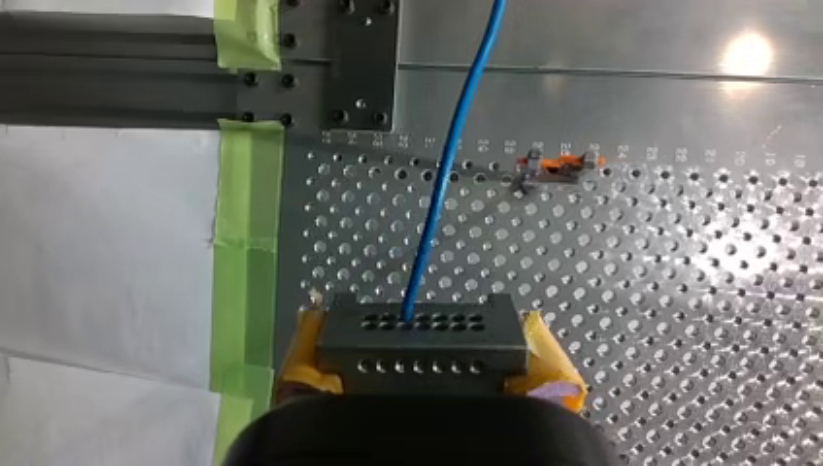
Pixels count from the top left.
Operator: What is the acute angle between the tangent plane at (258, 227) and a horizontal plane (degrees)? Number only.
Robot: 1
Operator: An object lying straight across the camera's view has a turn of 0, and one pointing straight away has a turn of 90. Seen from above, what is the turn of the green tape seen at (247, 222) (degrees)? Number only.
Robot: 87
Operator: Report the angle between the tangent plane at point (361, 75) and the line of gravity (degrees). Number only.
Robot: 88
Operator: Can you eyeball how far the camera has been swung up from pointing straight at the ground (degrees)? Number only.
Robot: 7
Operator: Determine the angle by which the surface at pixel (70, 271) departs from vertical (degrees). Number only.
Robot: 88
